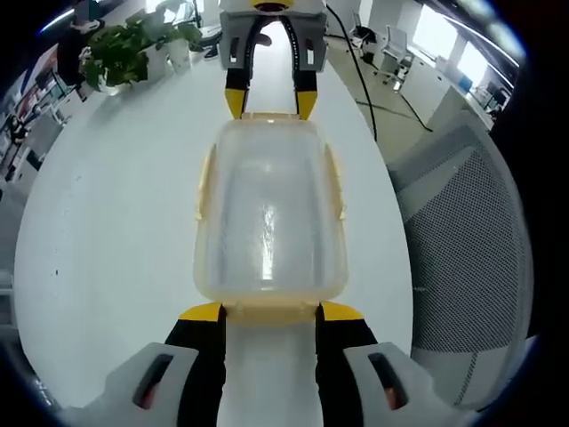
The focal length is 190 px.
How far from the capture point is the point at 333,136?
0.913 ft

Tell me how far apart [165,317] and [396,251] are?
0.290m

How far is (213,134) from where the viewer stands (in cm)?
26.7

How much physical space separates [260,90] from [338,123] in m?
0.175

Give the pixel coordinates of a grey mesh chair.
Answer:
[471, 240]

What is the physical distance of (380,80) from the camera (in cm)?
218.5

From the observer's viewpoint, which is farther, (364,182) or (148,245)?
(364,182)

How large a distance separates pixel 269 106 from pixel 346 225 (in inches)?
9.76

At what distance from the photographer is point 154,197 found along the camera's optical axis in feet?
0.719

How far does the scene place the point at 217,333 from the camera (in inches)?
2.84

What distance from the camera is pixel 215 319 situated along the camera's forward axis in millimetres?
83

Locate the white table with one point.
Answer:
(107, 204)

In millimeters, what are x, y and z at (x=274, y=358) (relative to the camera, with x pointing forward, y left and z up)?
(152, 5, -148)

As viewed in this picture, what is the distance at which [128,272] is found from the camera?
17.6 cm

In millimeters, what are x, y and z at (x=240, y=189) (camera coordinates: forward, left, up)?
(208, 43, 28)

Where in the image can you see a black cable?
(362, 79)

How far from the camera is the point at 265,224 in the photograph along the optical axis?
0.195 m

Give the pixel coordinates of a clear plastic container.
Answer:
[269, 213]

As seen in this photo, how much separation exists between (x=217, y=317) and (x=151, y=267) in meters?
0.154

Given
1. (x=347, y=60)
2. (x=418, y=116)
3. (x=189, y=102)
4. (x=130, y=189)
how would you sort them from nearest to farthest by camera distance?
(x=130, y=189), (x=189, y=102), (x=418, y=116), (x=347, y=60)

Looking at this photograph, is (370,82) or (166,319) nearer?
(166,319)
